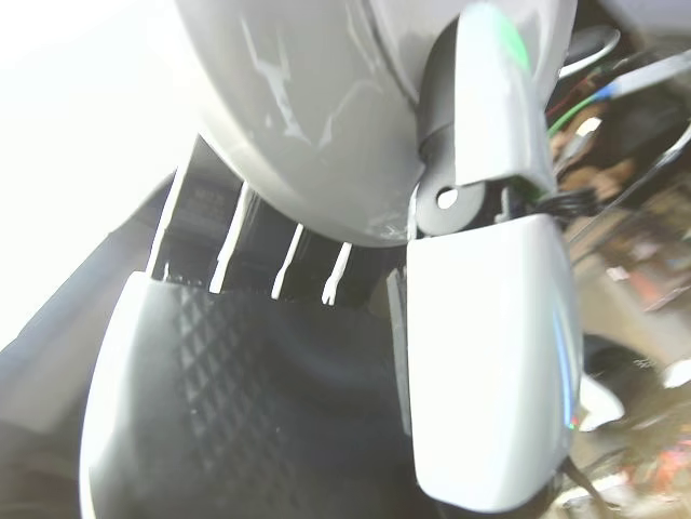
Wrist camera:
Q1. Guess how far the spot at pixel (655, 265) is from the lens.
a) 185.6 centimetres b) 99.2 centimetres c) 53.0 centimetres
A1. a

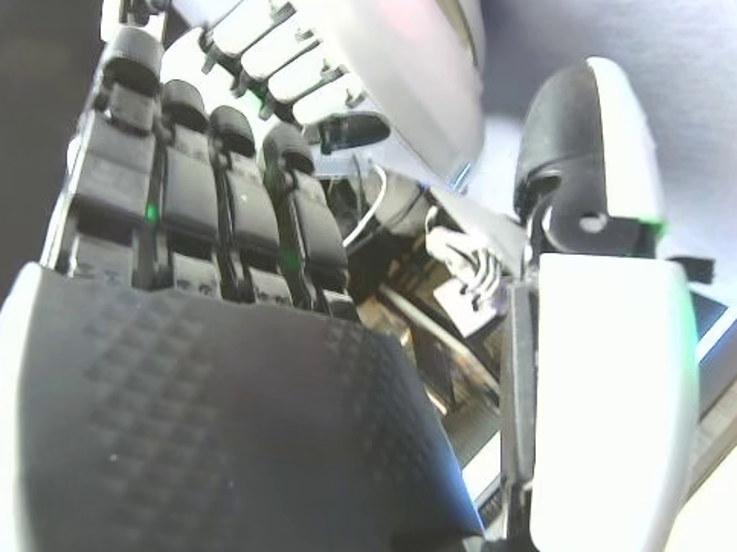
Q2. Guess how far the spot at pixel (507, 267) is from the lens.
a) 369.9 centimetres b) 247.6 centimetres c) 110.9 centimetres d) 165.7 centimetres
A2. c

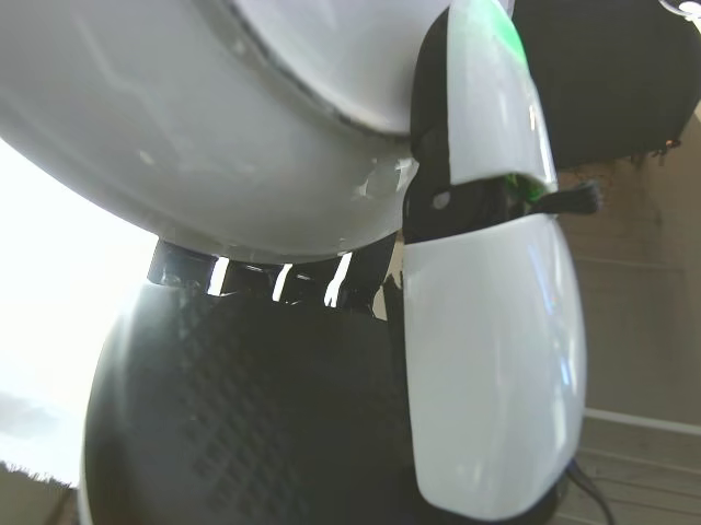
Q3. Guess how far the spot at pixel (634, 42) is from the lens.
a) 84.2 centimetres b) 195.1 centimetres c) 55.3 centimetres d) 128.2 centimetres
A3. a

